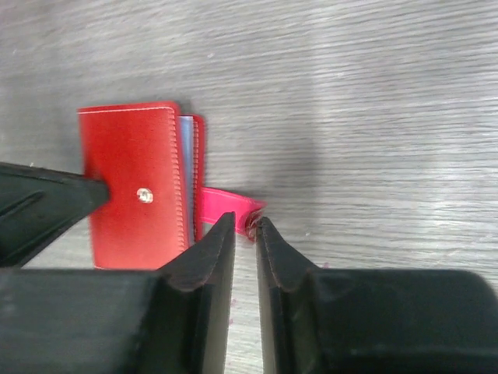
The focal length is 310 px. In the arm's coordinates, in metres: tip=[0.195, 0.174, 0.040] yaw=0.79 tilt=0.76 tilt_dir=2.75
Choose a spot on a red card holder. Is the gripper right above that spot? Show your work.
Red card holder: pixel (132, 144)
Where the gripper would land: (257, 213)
Offset right in the image ≈ -0.068 m
Offset up in the image ≈ 0.036 m
Image right, in the arm's axes = (cos(yaw), sin(yaw)) = (cos(0.79), sin(0.79)) = (0.704, 0.710)
Image up, in the arm's axes = (-sin(yaw), cos(yaw)) = (-0.710, 0.704)
Move = offset right · image right + offset up · image up = -0.068 · (0.704, 0.710) + 0.036 · (-0.710, 0.704) = (-0.073, -0.023) m
Target = tip + move = (0.195, 0.174) + (-0.073, -0.023) = (0.122, 0.151) m
Length of the move = √((-0.073)² + (-0.023)²) = 0.077 m
Lined up (within 0.02 m)? 0.077 ≥ 0.02, so no
